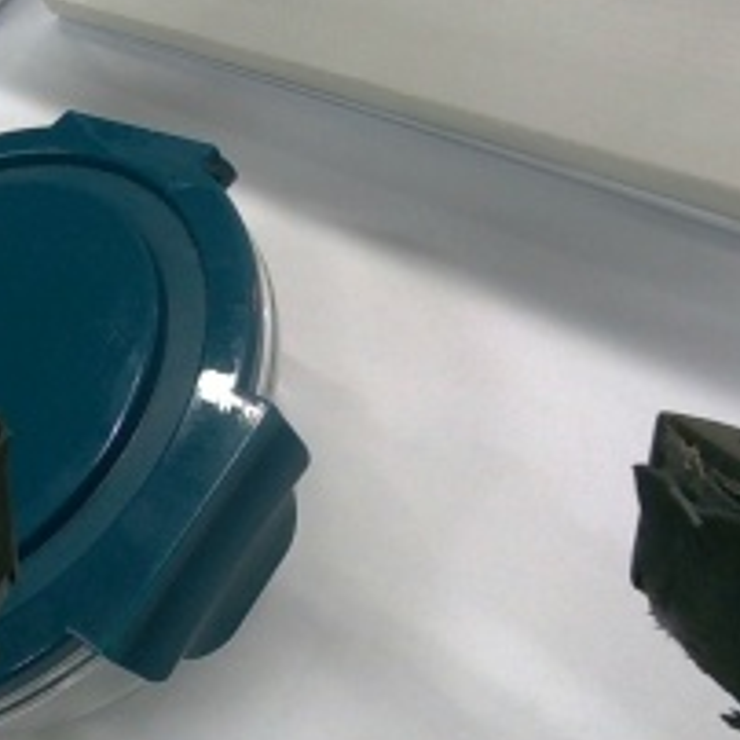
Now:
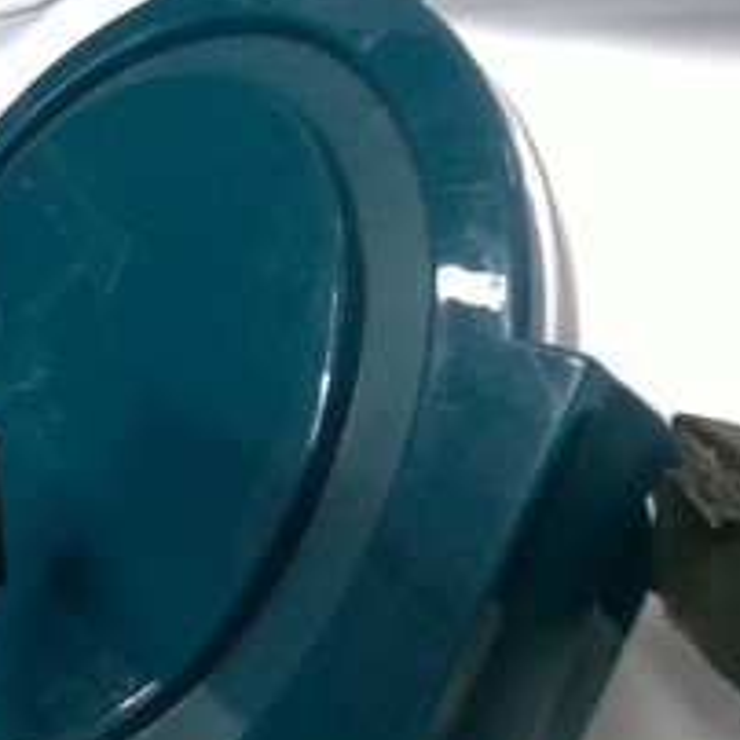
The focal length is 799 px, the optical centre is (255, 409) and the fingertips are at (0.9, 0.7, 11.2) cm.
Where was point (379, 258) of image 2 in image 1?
[175, 337]
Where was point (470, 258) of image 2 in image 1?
[225, 348]
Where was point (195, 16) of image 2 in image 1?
[81, 151]
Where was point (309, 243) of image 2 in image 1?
[135, 319]
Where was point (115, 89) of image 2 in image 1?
[7, 177]
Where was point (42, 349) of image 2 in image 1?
out of view
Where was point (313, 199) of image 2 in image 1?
[142, 291]
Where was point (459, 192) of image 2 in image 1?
[228, 308]
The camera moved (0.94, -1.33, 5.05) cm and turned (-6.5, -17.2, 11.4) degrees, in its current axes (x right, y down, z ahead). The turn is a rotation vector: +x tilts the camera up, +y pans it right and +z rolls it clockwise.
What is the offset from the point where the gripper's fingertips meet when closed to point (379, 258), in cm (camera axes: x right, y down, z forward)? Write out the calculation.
Match in image 1: (175, 337)
Lens distortion: small, but the parallax is too slight for a reliable depth
Depth ≈ 8.8 cm
Right of the camera = (x - centre x) × depth / focal length = (379 - 255) × 8.8 / 799 = 1.4 cm
Down from the camera = (y - centre y) × depth / focal length = (258 - 409) × 8.8 / 799 = -1.7 cm
From the fingertips = (right, down, depth) - fingertips = (1.4, -1.7, 8.8) - (0.9, 0.7, 11.2) = (0.5, -2.4, -2.4) cm
Between the fingers? no
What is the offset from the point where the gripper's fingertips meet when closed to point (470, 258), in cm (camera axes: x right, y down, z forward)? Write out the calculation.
Match in image 1: (225, 348)
Lens distortion: small
Without the rotation = (225, 348) rotated by (6.5, 17.2, -11.4) degrees = (448, 235)
Shift in y = 235 - 258 = -23 px
Pixels from centre = 235 - 409 = -174 px
Depth = (focal length × move down - pixels from centre × move ahead) / shift = (799 × (-1.33) - (-174) × 5.05) / (-23) = (-1062.67 - (-878.7)) / (-23) = -183.97 / (-23) = 8.0 cm
Right of the camera = (x - centre x) × depth / focal length = (470 - 255) × 8.0 / 799 = 2.2 cm
Down from the camera = (y - centre y) × depth / focal length = (258 - 409) × 8.0 / 799 = -1.5 cm
From the fingertips = (right, down, depth) - fingertips = (2.2, -1.5, 8.0) - (0.9, 0.7, 11.2) = (1.3, -2.2, -3.2) cm
Between the fingers? no
